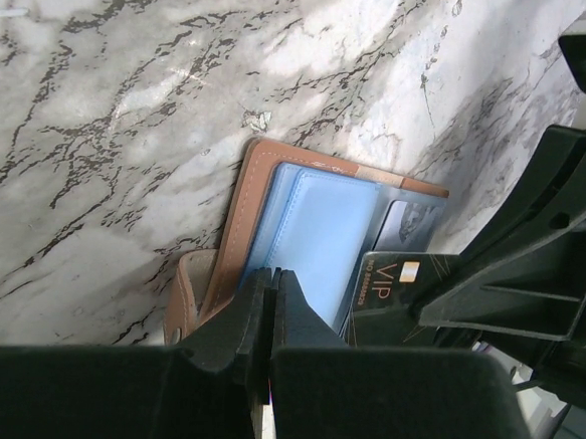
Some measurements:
Q1. Need to know how much deeper the spot at pixel (464, 284) is than the spot at pixel (108, 137).
A1. About 93 millimeters.

Q2. camera to the spot at pixel (27, 164) distance pls
A2. Its depth is about 90 millimeters.

Q3. Is the spot at pixel (249, 44) nearer to the camera than the spot at pixel (241, 315), or the other way round?
A3. The spot at pixel (241, 315), by the look of it.

Q4. Report the depth value at the spot at pixel (236, 318).
A4. 93 millimeters.

